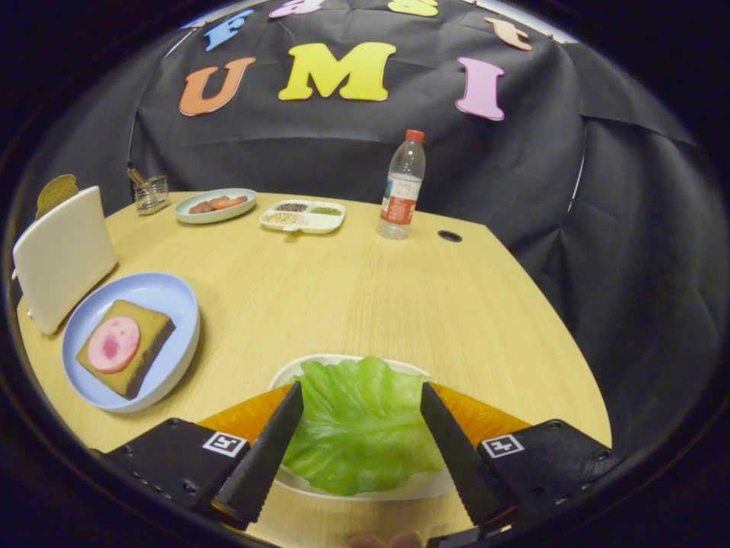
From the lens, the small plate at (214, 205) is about 50.6 cm away.
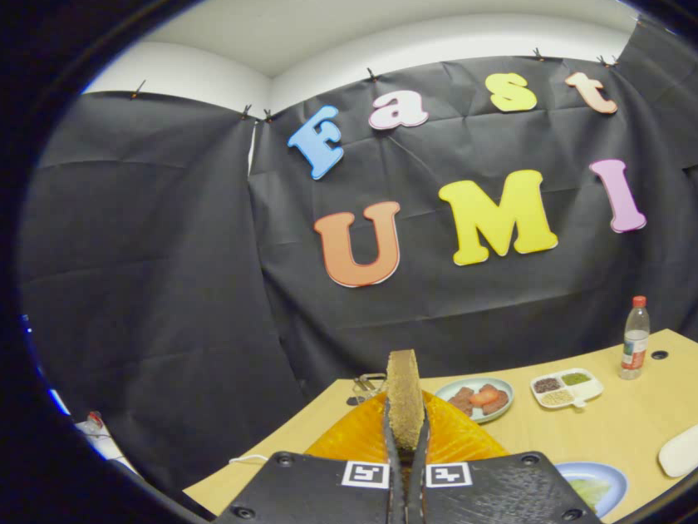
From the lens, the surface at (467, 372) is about 77.2 cm away.
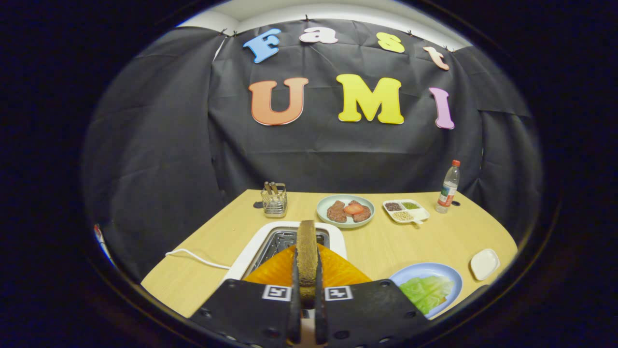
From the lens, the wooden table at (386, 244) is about 35.1 cm away.
